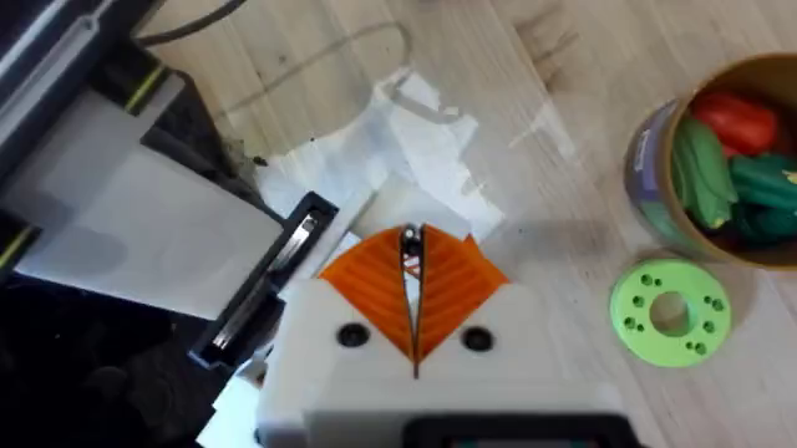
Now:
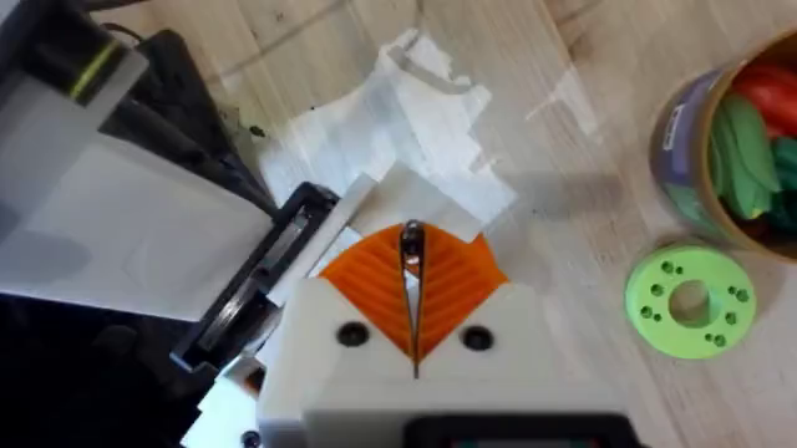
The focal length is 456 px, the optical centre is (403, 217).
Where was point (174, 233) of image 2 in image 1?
[203, 237]
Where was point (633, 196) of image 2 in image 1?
[611, 214]
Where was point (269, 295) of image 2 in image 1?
[279, 295]
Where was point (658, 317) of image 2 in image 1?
[640, 328]
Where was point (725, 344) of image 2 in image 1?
[705, 351]
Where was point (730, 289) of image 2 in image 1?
[706, 299]
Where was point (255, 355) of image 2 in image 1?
[265, 359]
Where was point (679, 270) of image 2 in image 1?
[657, 282]
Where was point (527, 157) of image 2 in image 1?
[512, 181]
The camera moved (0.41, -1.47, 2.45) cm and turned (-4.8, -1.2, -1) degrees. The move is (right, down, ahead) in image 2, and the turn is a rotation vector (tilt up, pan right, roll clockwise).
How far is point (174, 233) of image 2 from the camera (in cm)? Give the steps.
Same point in image 1: (203, 237)
Lens distortion: small
Corrected for the turn = (203, 237) rotated by (4.8, 1.2, 1) degrees = (214, 195)
Disparity in x = 214 - 174 = 40 px
Pixels from centre = 214 - 403 = -189 px
Depth = (focal length × move right - pixels from centre × move ahead) / disparity = (456 × 0.41 - (-189) × 2.45) / 40 = (186.96 - (-463.05)) / 40 = 650.01 / 40 = 16.3 cm
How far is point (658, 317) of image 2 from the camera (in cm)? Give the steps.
Same point in image 1: (640, 328)
Lens distortion: small
Corrected for the turn = (640, 328) rotated by (4.8, 1.2, 1) degrees = (646, 293)
Disparity in y = 293 - 317 = -24 px
Pixels from centre = 293 - 217 = 76 px
Depth = (focal length × move down - pixels from centre × move ahead) / disparity = (456 × (-1.47) - 76 × 2.45) / (-24) = (-670.32 - 186.2) / (-24) = -856.52 / (-24) = 35.7 cm
